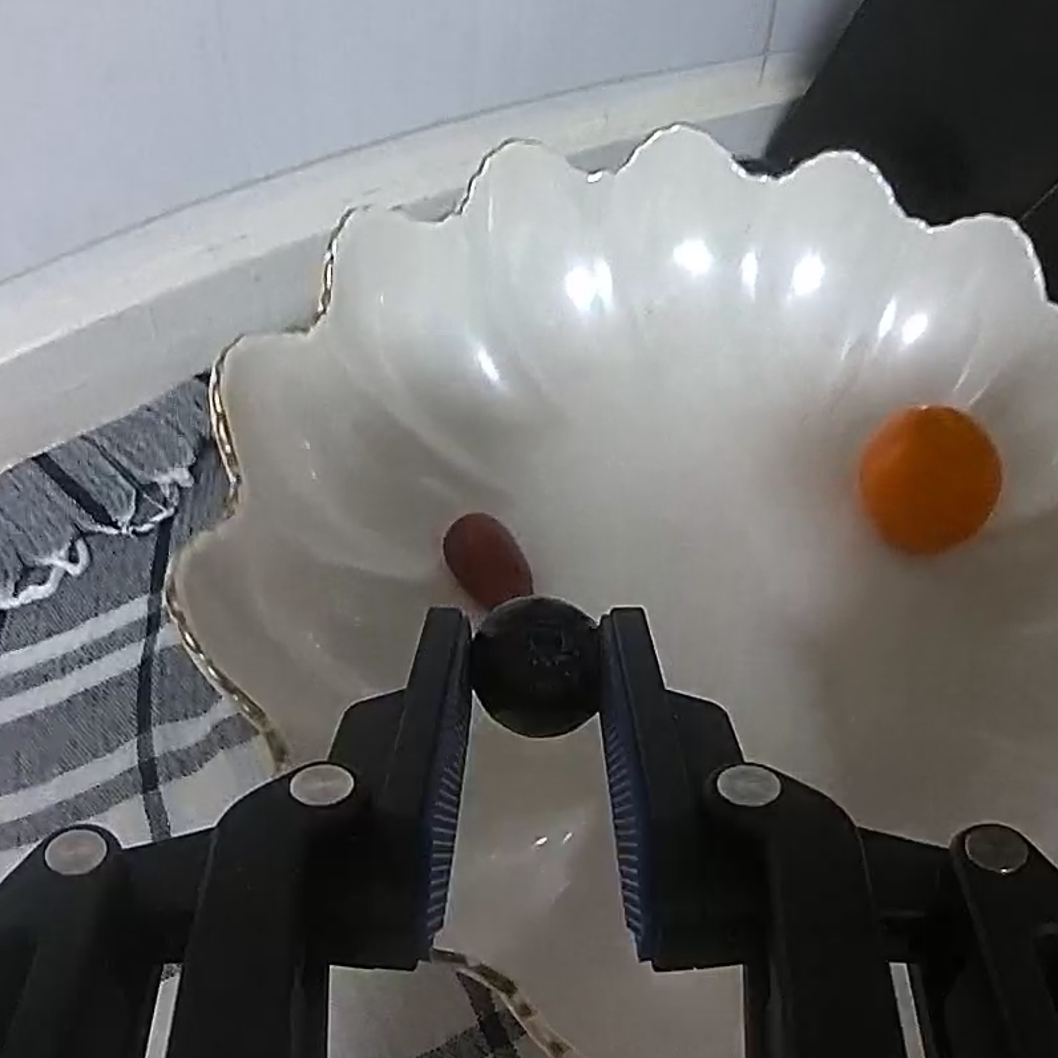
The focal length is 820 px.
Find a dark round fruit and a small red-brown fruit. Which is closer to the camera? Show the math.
Dark round fruit: at (536, 666), depth: about 11.6 cm
Small red-brown fruit: at (488, 557), depth: about 21.5 cm
Depths: 11.6 < 21.5
Closer: dark round fruit
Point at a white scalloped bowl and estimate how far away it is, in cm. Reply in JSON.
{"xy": [717, 318], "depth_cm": 27.8}
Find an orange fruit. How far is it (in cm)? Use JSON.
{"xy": [929, 477], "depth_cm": 21.6}
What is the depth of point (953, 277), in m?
0.257
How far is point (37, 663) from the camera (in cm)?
20.5
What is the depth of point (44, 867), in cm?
6.2
